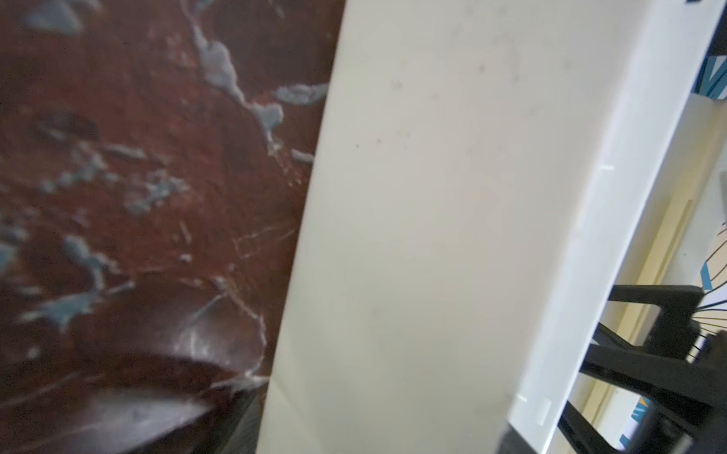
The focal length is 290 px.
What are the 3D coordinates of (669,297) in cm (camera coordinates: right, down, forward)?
(19.1, 4.1, 18.4)

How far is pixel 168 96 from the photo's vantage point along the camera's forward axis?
60mm

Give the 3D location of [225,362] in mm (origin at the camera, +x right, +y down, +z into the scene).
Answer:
(-40, 37, 84)

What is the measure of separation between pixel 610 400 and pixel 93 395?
0.299 meters

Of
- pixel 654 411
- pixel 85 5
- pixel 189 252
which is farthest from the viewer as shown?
pixel 654 411

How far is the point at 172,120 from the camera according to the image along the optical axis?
2.43 inches

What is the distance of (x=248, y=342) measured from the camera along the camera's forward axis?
88 millimetres

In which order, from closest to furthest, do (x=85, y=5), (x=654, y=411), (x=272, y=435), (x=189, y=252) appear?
(x=85, y=5) < (x=189, y=252) < (x=272, y=435) < (x=654, y=411)

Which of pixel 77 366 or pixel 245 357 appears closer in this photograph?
pixel 77 366

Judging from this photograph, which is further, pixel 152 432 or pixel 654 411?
pixel 654 411

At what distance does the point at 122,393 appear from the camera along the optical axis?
0.068 metres

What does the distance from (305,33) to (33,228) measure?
0.224 feet

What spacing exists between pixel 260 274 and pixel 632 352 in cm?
15.8

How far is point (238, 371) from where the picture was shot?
0.087 meters

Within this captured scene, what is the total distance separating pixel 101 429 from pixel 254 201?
0.061 m

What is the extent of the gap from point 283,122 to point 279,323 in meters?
0.057

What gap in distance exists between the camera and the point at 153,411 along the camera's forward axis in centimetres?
7.4

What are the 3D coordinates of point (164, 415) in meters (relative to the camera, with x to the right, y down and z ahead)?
(-0.053, 0.047, 0.076)

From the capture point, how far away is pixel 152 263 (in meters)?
0.065

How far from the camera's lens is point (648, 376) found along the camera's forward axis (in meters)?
0.115

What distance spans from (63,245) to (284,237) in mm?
46

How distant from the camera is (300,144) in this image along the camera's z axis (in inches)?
3.25
